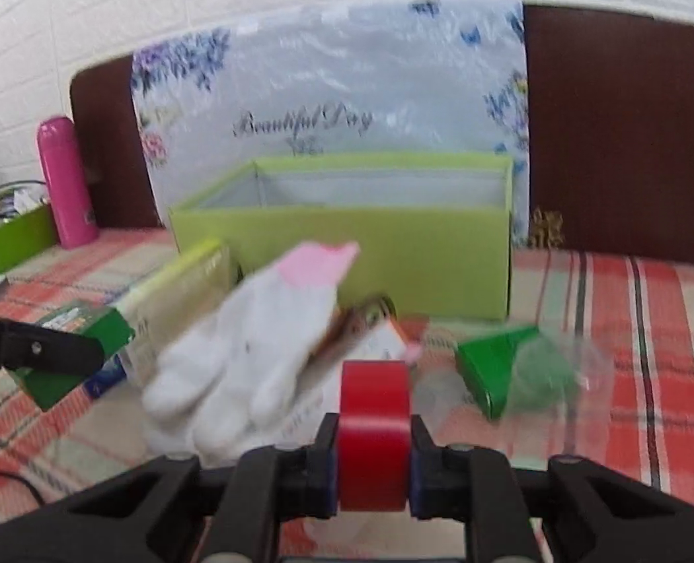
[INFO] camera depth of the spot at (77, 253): 62 centimetres
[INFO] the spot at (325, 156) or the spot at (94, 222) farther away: the spot at (94, 222)
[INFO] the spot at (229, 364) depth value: 24 centimetres
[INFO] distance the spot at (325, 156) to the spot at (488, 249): 24 centimetres
